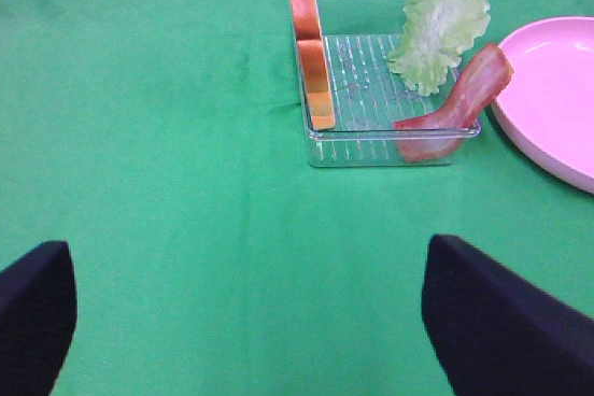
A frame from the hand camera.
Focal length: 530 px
[request] Turning the picture 90 degrees anticlockwise into portrait, which half would hold the plate at (545,108), the bottom or top?
a) top
b) bottom
[reply] a) top
[request] If the goal is to get the plate at (545,108) farther from the photo's vertical midline, should I tap its left or right side?
a) right
b) left
[reply] b) left
